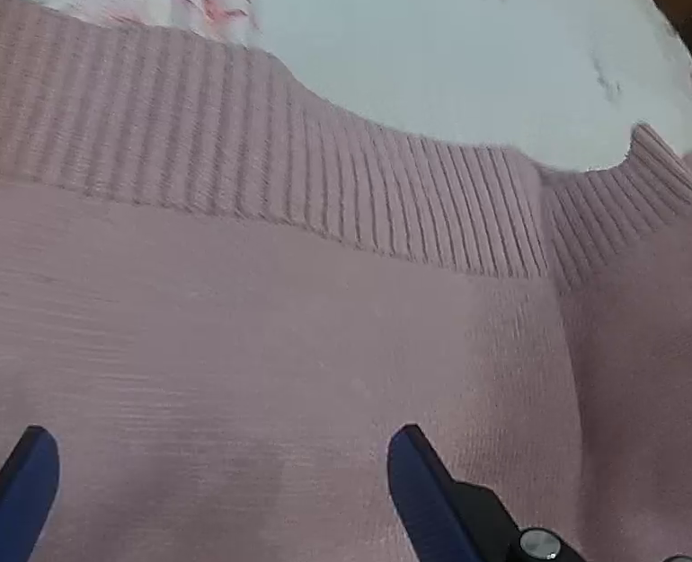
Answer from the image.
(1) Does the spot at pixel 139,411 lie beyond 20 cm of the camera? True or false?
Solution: false
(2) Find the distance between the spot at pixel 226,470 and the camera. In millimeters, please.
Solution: 163 mm
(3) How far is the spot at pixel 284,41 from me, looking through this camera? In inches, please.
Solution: 10 in
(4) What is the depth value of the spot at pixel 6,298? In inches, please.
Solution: 6 in
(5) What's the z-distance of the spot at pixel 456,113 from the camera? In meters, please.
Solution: 0.31 m
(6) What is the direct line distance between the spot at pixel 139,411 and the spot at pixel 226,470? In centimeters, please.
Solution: 3 cm
